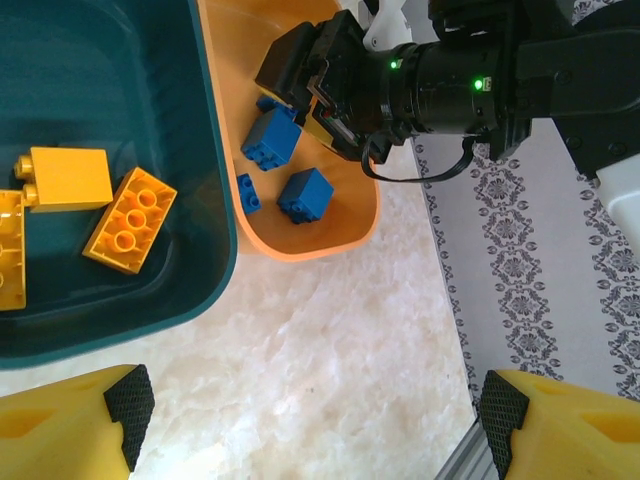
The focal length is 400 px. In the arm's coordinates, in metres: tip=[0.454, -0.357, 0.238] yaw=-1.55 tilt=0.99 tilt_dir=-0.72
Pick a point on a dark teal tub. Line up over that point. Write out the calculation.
Dark teal tub: pixel (150, 310)
Where the gripper would land: (104, 353)
Gap right in the image ≈ 0.031 m
Gap up in the image ≈ 0.023 m
Image right, in the arm's axes = (cos(yaw), sin(yaw)) = (cos(-1.55), sin(-1.55)) = (0.021, -1.000)
Image up, in the arm's axes = (-sin(yaw), cos(yaw)) = (1.000, 0.021)
Move = gap right × image right + gap up × image up = 0.031 × (0.021, -1.000) + 0.023 × (1.000, 0.021) = (0.024, -0.031) m
Goal = tip + move = (0.454, -0.357) + (0.024, -0.031) = (0.478, -0.388) m
Distance to move = √(0.024² + (-0.031)²) = 0.039 m
Already lined up (within 0.02 m)? 0.039 ≥ 0.02, so no
